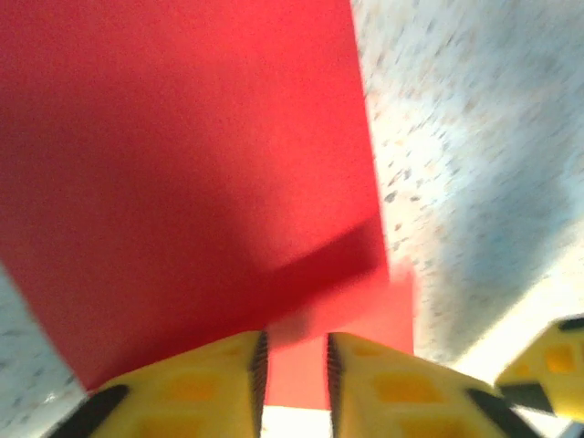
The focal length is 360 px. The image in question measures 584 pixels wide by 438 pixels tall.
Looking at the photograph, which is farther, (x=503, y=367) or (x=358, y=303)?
(x=503, y=367)

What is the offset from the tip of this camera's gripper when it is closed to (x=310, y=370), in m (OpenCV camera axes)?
(0.005, 0.018, 0.028)

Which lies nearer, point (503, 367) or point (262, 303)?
point (262, 303)

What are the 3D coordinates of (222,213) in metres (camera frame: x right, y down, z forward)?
(-0.018, -0.001, 0.093)

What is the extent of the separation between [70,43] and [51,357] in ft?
0.226

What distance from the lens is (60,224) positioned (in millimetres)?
76

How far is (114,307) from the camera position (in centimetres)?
8.5

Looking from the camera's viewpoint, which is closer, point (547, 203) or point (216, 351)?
point (216, 351)

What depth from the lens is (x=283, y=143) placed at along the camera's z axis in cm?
9.6

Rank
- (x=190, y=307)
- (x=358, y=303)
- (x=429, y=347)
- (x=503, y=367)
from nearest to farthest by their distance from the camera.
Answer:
(x=190, y=307), (x=358, y=303), (x=429, y=347), (x=503, y=367)

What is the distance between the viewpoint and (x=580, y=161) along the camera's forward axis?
17.3 centimetres

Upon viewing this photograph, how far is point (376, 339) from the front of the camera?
133 mm

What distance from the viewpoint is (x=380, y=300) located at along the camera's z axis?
129mm

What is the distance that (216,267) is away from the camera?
9.5 cm

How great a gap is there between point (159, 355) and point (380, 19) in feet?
0.366

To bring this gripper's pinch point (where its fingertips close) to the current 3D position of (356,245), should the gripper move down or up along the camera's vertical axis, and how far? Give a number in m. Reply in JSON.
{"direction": "up", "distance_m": 0.026}

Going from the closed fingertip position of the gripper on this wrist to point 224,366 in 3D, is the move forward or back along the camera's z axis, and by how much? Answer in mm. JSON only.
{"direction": "back", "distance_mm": 24}

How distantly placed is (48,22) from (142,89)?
0.064ft

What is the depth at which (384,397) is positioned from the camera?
59mm

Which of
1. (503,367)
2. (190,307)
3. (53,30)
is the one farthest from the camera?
(503,367)

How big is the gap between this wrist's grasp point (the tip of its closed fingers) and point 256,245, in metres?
0.030

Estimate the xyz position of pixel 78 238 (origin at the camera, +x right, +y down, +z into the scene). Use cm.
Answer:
(-4.7, 0.4, 7.8)

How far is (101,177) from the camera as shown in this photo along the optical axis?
0.255 ft

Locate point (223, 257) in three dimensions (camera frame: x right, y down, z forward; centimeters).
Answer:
(-1.9, 1.1, 9.6)

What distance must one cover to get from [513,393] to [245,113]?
15.2 cm

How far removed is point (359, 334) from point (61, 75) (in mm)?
115

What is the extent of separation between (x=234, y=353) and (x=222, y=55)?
0.222 ft
